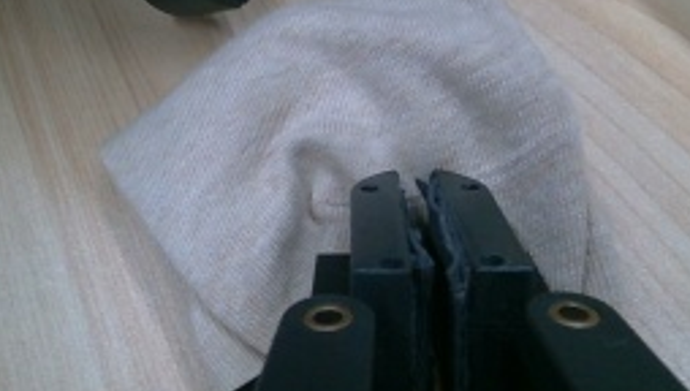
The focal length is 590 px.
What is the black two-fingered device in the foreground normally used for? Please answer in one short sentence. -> It is normally used for grasping and holding objects.
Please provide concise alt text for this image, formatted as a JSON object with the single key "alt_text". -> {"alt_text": "Black gripper fingers over a light grey cloth on a pale wood-grain surface"}
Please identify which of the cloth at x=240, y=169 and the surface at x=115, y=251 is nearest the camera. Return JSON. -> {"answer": "cloth at x=240, y=169"}
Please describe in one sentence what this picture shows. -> A black two-fingered gripper is positioned over a rumpled, light grey cloth on a pale wooden surface, with part of a dark object visible at the top edge.
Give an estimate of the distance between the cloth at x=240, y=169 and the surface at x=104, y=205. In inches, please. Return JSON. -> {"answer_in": 2.0}
